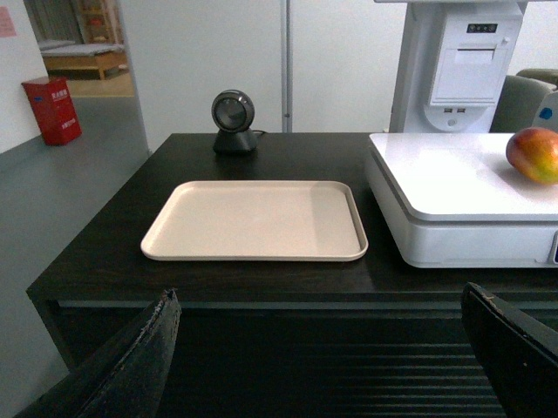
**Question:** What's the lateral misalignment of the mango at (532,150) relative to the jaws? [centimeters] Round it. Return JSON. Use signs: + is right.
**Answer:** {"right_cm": 29}

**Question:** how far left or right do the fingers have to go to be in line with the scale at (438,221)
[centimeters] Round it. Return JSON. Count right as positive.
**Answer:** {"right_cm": 16}

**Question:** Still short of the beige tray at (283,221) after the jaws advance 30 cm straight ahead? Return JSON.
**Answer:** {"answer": true}

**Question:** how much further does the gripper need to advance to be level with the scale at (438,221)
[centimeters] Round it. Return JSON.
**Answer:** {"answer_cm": 26}

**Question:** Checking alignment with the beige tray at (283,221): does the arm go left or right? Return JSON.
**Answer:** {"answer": "left"}

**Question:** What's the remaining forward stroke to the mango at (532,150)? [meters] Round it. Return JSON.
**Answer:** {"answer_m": 0.33}

